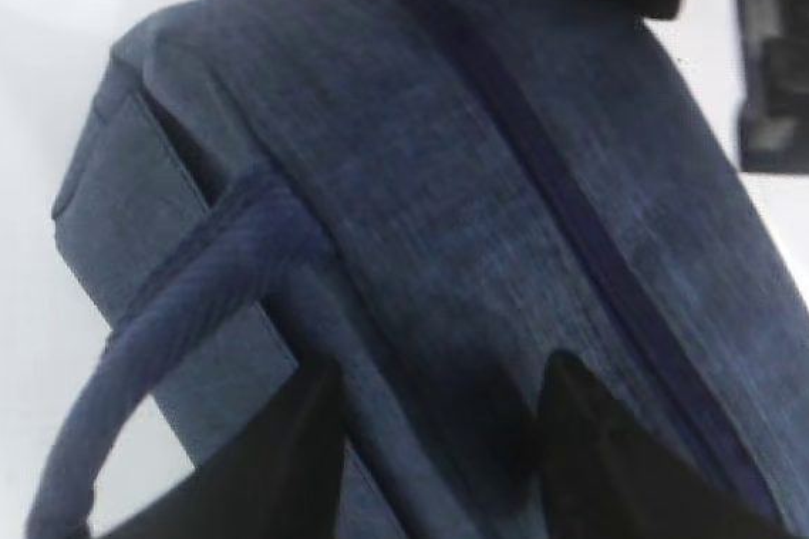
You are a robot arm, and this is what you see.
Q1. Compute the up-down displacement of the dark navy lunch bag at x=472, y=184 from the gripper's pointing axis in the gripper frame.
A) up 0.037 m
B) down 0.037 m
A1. A

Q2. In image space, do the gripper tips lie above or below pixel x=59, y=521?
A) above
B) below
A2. A

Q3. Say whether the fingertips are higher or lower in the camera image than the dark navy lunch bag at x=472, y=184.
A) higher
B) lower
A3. B

